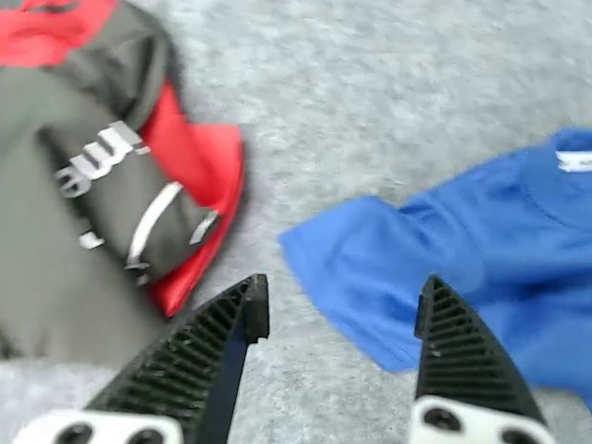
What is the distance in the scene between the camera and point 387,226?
9.50 inches

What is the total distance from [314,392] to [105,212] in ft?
0.491

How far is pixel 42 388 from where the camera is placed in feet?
0.831

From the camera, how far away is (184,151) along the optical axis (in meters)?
0.241

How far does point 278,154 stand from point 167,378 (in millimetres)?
173

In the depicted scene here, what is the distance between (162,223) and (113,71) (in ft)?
0.318

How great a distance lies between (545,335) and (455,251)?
61 millimetres

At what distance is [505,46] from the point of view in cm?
24.2

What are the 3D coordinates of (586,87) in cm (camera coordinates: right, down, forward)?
(16.0, -7.4, 24.1)

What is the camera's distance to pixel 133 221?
21.2cm

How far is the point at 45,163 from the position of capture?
0.210 m

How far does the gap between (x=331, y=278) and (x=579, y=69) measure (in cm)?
17.8

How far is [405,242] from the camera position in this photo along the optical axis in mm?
240

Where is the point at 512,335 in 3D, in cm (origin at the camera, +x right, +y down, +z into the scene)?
(11.4, 6.0, 23.2)

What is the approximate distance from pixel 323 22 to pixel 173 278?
167 millimetres

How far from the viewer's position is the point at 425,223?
24.2 cm

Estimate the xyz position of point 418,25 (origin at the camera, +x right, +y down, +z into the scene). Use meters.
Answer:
(0.069, -0.111, 0.244)

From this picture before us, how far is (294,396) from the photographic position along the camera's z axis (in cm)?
24.8
